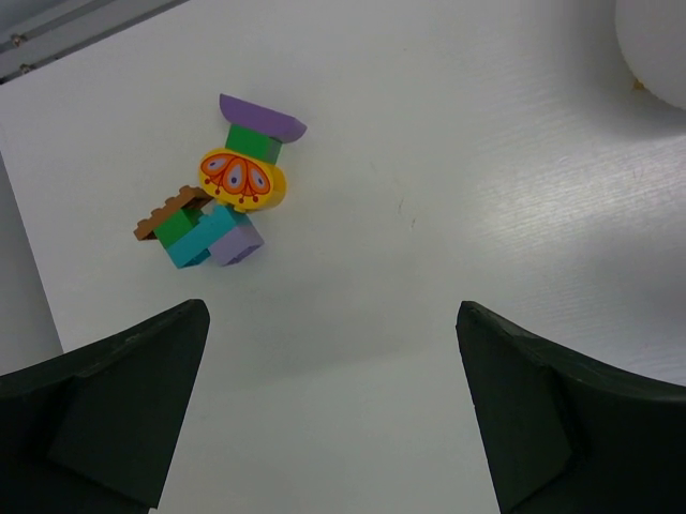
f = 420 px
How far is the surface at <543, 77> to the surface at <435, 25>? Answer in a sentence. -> The surface at <543, 77> and the surface at <435, 25> sit about 0.089 m from each other.
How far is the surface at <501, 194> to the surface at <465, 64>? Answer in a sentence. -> The surface at <501, 194> and the surface at <465, 64> sit about 0.100 m from each other.
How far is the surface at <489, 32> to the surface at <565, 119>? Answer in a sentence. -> The surface at <489, 32> and the surface at <565, 119> sit about 0.085 m from each other.
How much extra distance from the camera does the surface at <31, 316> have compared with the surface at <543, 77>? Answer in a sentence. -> With the surface at <543, 77> set to zero depth, the surface at <31, 316> sits at 0.164 m.
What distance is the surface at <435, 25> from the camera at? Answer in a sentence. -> The surface at <435, 25> has a depth from the camera of 0.312 m.
